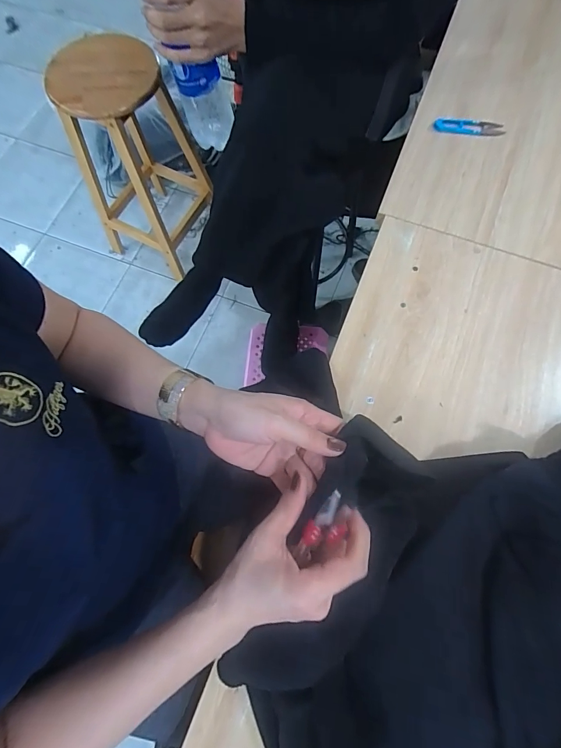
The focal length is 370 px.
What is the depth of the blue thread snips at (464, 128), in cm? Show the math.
Opposite edges: (432, 124), (504, 130)
True span ≈ 12.9 cm
Span in pixels = √((504 - 432)² + (130 - 124)²) = 72 px
Distance = focal length × true span / span in pixels = 370 × 12.9 / 72 = 66.3 cm
